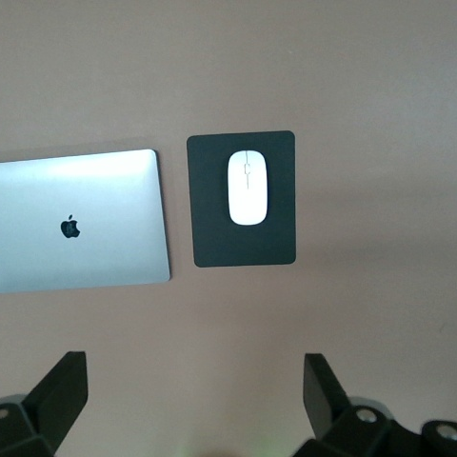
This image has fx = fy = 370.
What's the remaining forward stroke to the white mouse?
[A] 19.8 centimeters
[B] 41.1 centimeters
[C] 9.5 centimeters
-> [B]
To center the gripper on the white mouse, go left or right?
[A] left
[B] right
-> [B]
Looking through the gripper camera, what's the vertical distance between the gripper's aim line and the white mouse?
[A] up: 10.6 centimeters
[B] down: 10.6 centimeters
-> [A]
